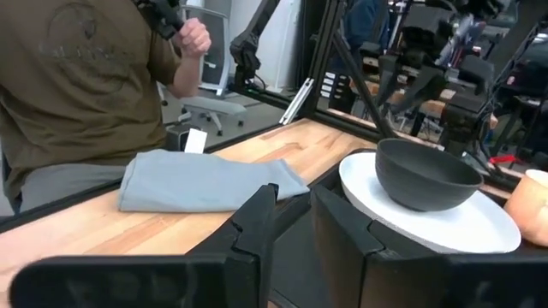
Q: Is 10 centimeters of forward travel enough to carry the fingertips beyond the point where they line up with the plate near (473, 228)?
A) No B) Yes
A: A)
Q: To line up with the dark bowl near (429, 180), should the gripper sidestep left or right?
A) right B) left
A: A)
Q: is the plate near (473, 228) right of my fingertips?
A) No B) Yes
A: B)
